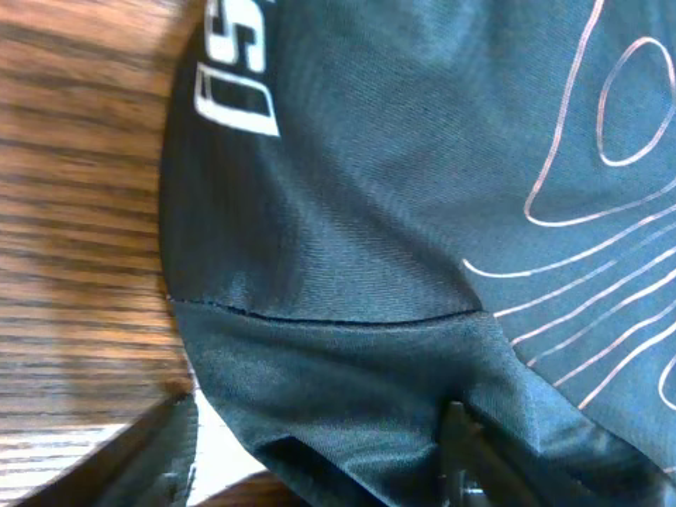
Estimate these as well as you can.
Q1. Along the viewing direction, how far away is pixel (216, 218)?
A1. ~3.4 in

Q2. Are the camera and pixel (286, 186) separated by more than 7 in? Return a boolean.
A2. false

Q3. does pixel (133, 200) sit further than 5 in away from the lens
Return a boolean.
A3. false

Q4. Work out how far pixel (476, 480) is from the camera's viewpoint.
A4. ~3.0 in

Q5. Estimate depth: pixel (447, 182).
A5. ~3.8 in

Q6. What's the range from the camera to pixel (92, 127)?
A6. ~3.0 in

